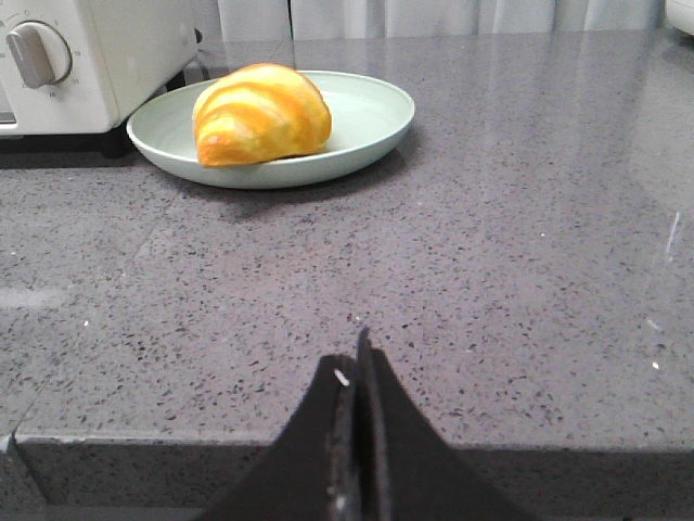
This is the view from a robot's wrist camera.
which closer to hand, the plate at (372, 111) or the bread = bread
